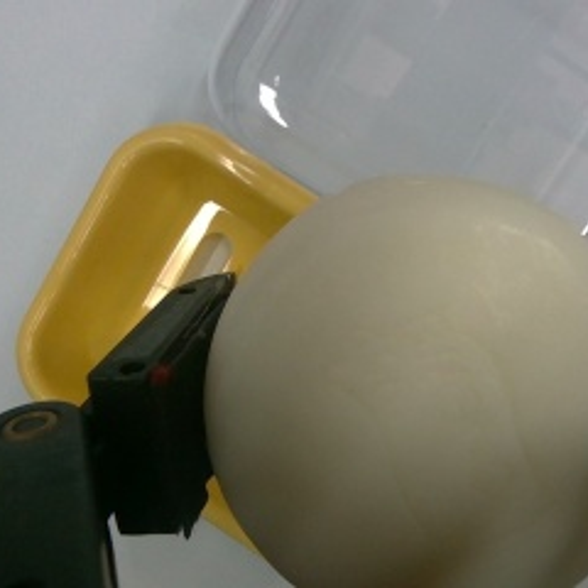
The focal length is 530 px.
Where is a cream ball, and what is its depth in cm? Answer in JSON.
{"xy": [434, 378], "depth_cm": 6.8}
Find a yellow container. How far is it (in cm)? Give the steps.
Position in the image: (135, 263)
Endpoints: (18, 366), (242, 150)
Span in pixels = sqrt((242 - 18)**2 + (366 - 150)**2) = 311 px
Real span ~ 8.7 cm
Depth = focal length * real span / span in pixels = 530 * 8.7 / 311 = 14.8 cm
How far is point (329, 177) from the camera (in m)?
0.173
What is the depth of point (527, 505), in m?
0.070
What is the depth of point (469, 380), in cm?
6.8
